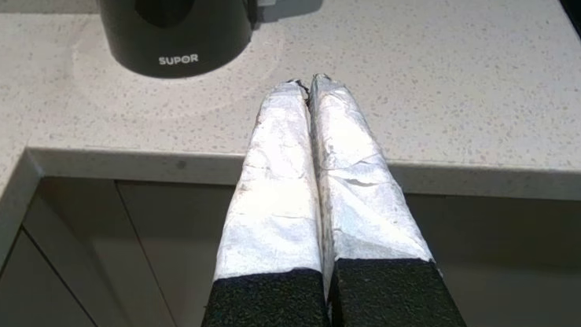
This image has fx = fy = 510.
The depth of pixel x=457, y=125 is 0.42 metres.
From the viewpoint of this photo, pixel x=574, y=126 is 0.41 metres away.
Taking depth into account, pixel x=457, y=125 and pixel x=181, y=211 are 0.25 metres apart.
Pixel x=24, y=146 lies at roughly 0.41 metres from the camera.
